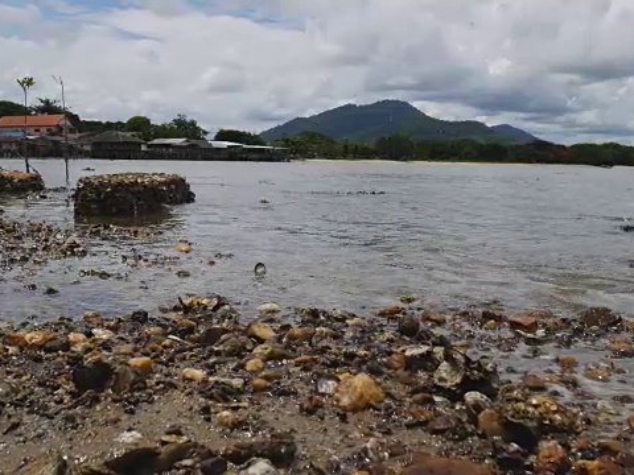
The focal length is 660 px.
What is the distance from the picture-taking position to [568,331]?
10.3m

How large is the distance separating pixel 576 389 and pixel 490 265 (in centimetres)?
1056

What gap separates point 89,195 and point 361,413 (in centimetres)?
2569

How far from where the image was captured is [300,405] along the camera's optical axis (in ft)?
21.6

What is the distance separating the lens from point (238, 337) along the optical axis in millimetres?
8707

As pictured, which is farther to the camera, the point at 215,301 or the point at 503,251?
the point at 503,251

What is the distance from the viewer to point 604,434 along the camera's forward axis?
6.26 meters

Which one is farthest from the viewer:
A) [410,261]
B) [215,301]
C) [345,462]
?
[410,261]

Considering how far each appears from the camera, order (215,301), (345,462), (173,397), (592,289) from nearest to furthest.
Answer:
(345,462) → (173,397) → (215,301) → (592,289)

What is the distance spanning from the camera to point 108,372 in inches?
269

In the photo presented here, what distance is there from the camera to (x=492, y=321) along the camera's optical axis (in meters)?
10.8

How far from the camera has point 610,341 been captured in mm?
9852

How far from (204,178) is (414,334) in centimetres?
6742

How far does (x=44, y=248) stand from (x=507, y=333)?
1194 cm

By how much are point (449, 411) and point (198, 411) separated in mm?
2465

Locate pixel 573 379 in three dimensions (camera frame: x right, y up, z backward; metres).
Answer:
(3.03, -1.67, -7.93)

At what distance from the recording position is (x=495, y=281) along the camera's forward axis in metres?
15.4

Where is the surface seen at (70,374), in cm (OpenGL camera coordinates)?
(-268, -149, -716)

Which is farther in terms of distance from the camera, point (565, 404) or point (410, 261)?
point (410, 261)

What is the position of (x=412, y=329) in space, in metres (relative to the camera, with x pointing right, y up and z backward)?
(1.36, -1.31, -9.51)

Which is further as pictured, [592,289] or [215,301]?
[592,289]

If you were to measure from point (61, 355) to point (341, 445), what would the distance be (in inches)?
152

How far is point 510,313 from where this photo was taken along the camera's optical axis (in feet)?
38.8
